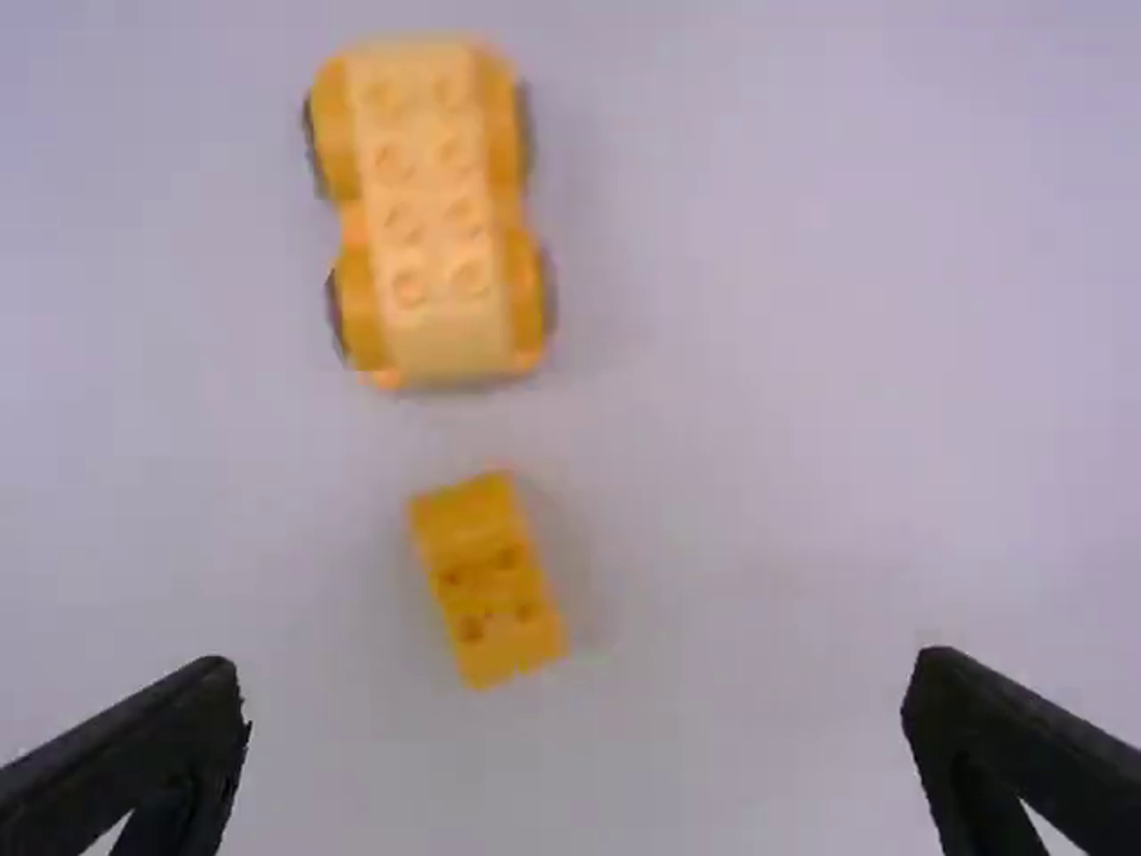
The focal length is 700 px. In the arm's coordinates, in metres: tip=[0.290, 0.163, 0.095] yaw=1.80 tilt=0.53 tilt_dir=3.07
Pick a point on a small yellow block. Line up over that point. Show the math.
Small yellow block: pixel (485, 580)
Where the gripper would land: (515, 576)
Offset right in the image ≈ -0.008 m
Offset up in the image ≈ -0.001 m
Image right, in the arm's axes = (cos(yaw), sin(yaw)) = (cos(1.80), sin(1.80)) = (-0.227, 0.974)
Image up, in the arm's axes = (-sin(yaw), cos(yaw)) = (-0.974, -0.227)
Move = offset right × image right + offset up × image up = -0.008 × (-0.227, 0.974) + (-0.001) × (-0.974, -0.227) = (0.003, -0.008) m
New position = tip + move = (0.290, 0.163) + (0.003, -0.008) = (0.293, 0.155) m
Distance to move = √(0.003² + (-0.008)²) = 0.009 m
Lined up to begin with (within 0.02 m)? 0.009 < 0.02, so yes
